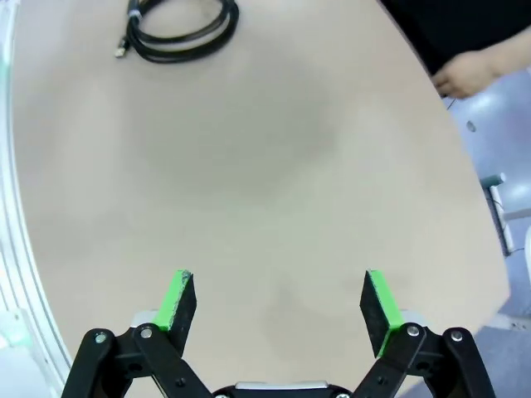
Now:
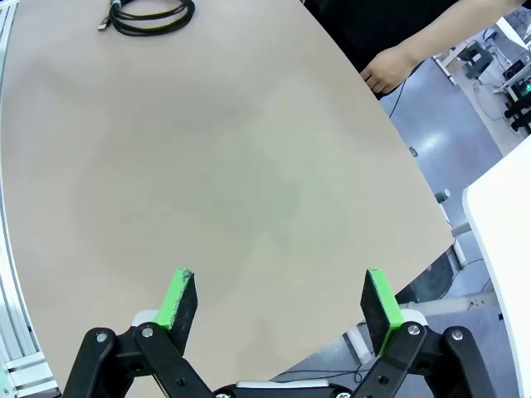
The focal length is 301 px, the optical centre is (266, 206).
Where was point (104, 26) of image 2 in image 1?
[122, 51]
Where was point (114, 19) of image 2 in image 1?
[134, 41]
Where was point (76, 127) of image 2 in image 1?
[108, 205]
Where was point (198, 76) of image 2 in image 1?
[248, 122]
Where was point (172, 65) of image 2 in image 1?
[214, 107]
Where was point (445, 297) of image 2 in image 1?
hidden
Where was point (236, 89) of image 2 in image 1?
[296, 138]
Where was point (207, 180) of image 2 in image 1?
[265, 268]
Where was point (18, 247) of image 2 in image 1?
[73, 341]
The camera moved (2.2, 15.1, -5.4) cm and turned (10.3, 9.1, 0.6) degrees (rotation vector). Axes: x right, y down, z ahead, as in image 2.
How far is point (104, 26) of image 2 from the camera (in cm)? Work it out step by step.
Same point in image 1: (122, 51)
Lens distortion: too large to triangulate
Depth by eye ≈ 37.5 cm
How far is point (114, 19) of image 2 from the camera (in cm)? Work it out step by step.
Same point in image 1: (134, 41)
Lens distortion: too large to triangulate
Depth by eye ≈ 37.7 cm
